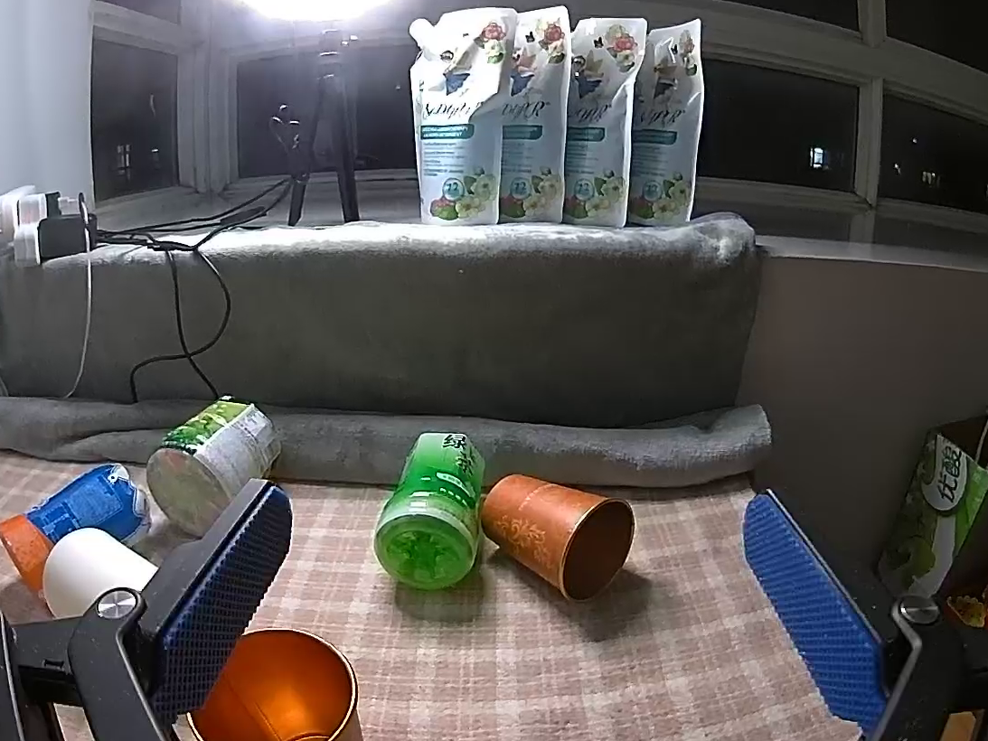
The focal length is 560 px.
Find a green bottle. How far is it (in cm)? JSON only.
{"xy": [431, 511], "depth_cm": 31.8}
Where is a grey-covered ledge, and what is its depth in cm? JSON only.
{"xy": [375, 304], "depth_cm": 44.4}
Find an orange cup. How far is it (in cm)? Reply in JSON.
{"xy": [282, 728], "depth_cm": 20.0}
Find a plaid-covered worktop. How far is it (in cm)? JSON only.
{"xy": [601, 710], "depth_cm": 24.2}
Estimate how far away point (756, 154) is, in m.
1.17
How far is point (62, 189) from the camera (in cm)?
60.5
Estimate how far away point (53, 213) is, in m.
0.45
